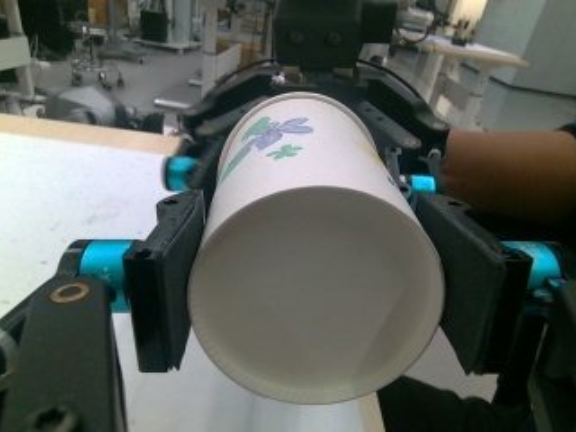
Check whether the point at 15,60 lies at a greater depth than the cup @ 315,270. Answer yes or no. Yes
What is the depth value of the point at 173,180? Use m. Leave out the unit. 0.161
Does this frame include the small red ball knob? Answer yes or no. No
